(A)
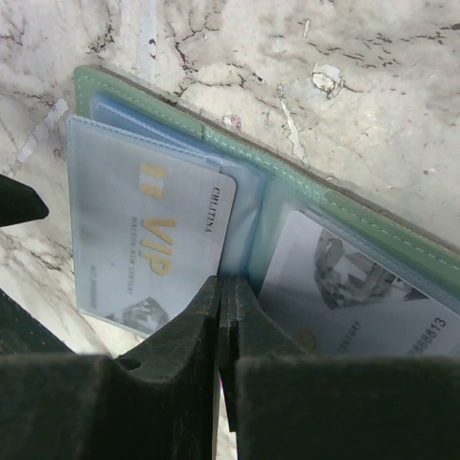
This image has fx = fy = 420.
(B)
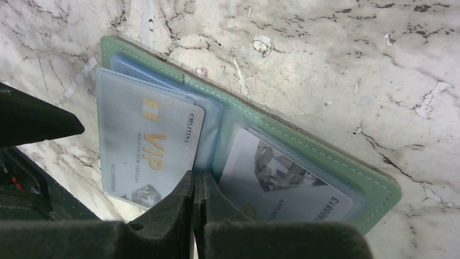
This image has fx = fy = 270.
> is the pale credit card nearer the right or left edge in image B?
left
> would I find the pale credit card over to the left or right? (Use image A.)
left
